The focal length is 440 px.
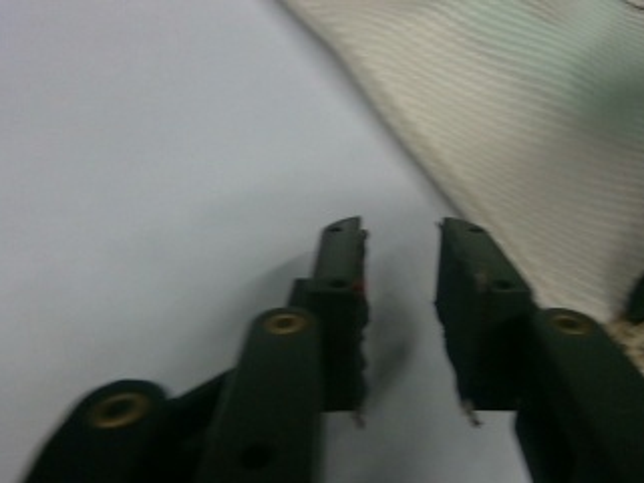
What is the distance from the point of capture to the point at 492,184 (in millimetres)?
141

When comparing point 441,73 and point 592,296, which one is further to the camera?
point 441,73

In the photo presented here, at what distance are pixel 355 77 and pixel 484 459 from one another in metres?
0.130

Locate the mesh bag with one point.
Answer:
[578,129]

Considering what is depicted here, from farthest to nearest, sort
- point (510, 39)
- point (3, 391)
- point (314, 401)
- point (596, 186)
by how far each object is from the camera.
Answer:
point (510, 39)
point (596, 186)
point (3, 391)
point (314, 401)

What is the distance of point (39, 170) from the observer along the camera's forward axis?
0.144m

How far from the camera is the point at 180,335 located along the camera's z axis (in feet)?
0.396

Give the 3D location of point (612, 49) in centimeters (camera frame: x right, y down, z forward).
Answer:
(11.8, -7.8, 16.6)

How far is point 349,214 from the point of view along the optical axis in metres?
0.139

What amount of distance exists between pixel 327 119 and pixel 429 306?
76 millimetres

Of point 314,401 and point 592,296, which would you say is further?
point 592,296

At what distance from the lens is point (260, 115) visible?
156mm

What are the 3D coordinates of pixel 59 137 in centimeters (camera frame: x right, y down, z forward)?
(-8.5, -3.4, 15.0)

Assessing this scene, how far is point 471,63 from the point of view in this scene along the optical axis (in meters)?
0.161

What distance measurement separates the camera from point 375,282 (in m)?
0.128

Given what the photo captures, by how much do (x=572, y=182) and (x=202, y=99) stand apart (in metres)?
0.133

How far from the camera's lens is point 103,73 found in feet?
0.535

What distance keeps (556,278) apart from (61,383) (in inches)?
5.47
